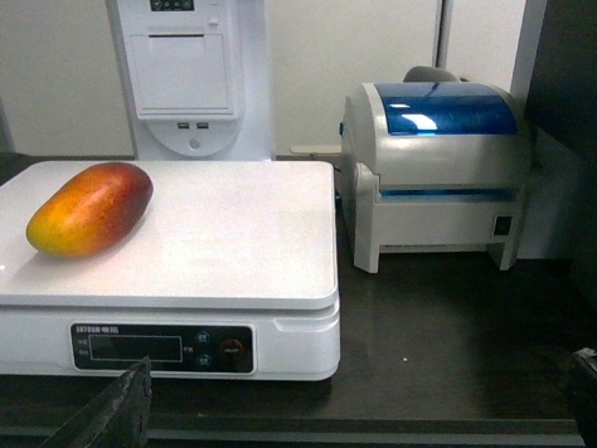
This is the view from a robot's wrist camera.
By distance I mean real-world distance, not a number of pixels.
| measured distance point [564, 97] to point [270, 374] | 33 cm |
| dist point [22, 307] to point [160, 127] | 34 cm |
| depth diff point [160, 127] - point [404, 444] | 28 cm |
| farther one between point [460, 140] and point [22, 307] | point [460, 140] |
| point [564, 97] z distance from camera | 43 cm |
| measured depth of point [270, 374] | 37 cm |
